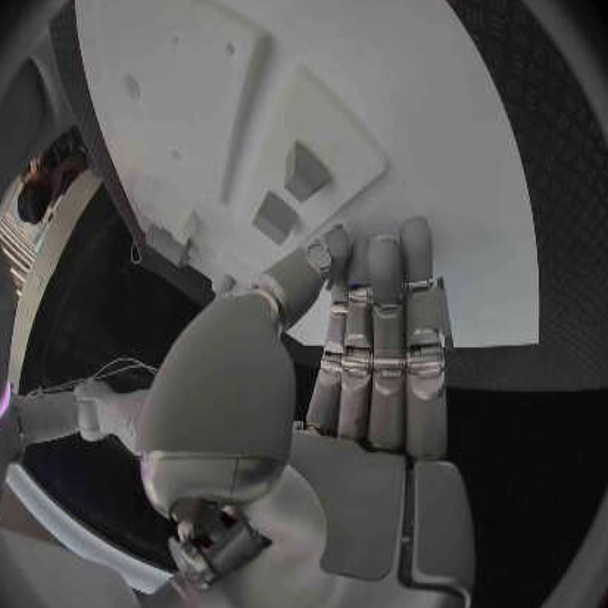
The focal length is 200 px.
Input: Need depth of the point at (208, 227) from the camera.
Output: about 19.3 centimetres
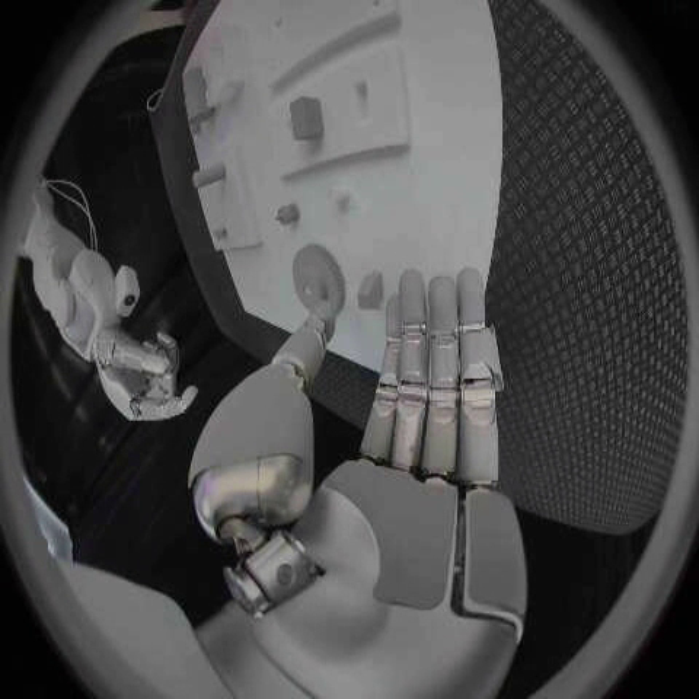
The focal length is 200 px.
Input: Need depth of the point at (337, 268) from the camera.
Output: about 16.9 centimetres
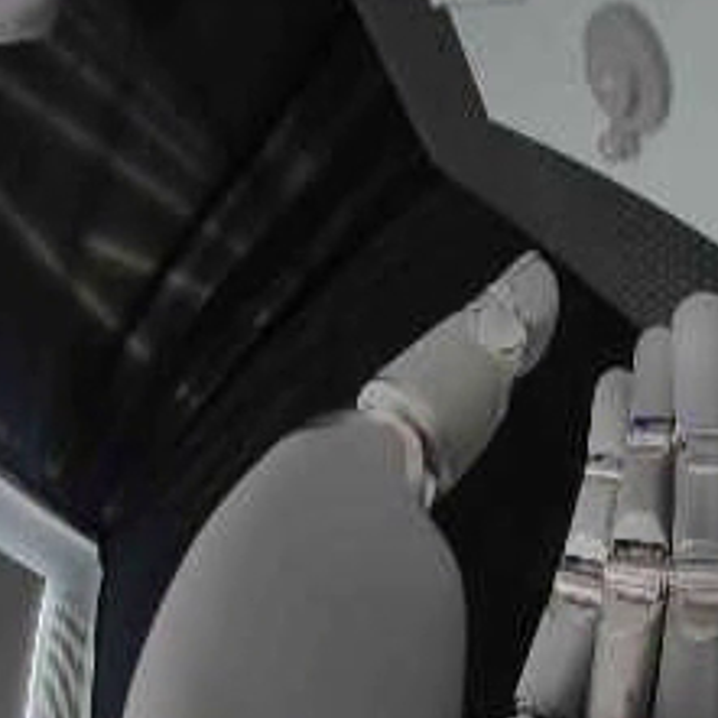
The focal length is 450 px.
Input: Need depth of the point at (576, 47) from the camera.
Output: about 24.8 centimetres
